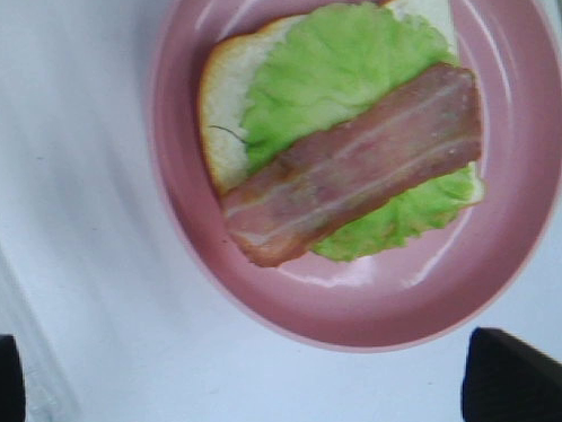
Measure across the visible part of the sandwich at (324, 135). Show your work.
Real size: about 13.1 cm
Opposite edges: (207, 168), (477, 94)
Apparent size = sqrt((477 - 207)^2 + (168 - 94)^2) = 280 px
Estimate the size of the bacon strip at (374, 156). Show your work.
Real size: about 13.2 cm
Opposite edges: (232, 235), (477, 99)
Apparent size = sqrt((477 - 232)^2 + (235 - 99)^2) = 280 px
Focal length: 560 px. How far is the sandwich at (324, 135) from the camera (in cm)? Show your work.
Depth = focal length * real size / apparent size = 560 * 13.1 / 280 = 26.2 cm
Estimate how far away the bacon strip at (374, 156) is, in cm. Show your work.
Depth = focal length * real size / apparent size = 560 * 13.2 / 280 = 26.4 cm
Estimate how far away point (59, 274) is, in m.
0.263
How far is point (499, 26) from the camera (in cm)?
27.8
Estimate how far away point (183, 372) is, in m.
0.282
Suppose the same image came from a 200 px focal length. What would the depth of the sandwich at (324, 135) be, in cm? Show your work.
Depth = focal length * real size / apparent size = 200 * 13.1 / 280 = 9.4 cm
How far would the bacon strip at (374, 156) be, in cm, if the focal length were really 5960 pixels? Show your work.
Depth = focal length * real size / apparent size = 5960 * 13.2 / 280 = 281.0 cm
